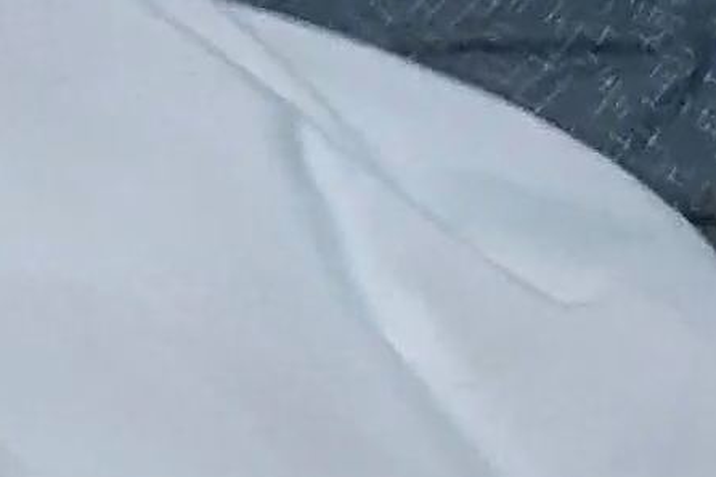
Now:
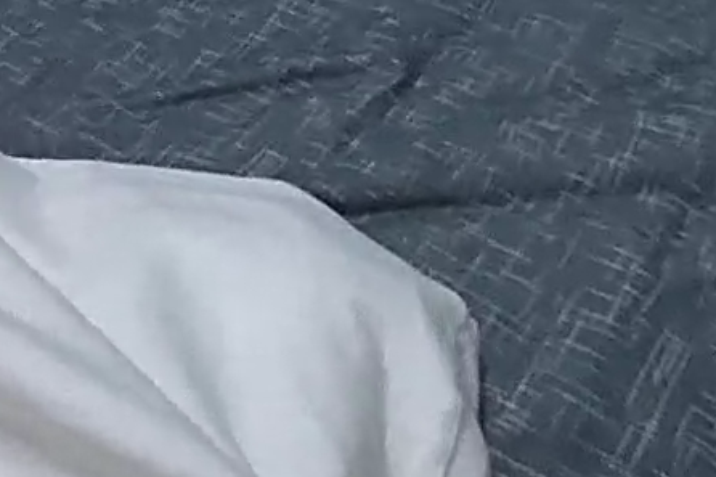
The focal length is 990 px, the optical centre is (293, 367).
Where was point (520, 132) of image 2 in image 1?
out of view
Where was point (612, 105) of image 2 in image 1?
out of view
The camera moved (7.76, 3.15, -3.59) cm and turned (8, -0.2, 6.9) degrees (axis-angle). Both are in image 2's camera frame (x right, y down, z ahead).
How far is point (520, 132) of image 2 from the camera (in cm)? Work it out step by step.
Same point in image 1: out of view, so can't triangulate
Depth by eye ≈ 30.8 cm
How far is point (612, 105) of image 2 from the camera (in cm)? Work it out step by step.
Same point in image 1: out of view, so can't triangulate
Depth by eye ≈ 31.5 cm
